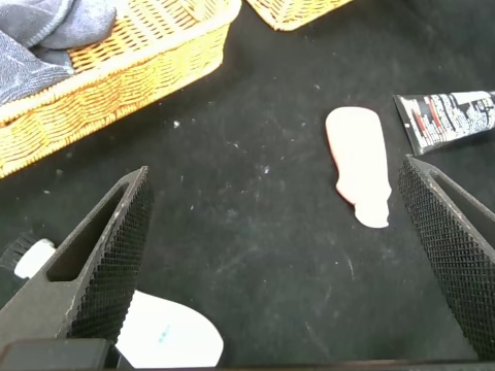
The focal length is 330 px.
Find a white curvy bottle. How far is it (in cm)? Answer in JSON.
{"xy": [355, 135], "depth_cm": 31.2}
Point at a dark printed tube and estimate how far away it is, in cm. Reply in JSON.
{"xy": [442, 117], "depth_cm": 36.4}
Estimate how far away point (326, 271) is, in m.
0.28
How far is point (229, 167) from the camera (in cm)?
29.2
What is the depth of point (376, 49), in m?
0.40
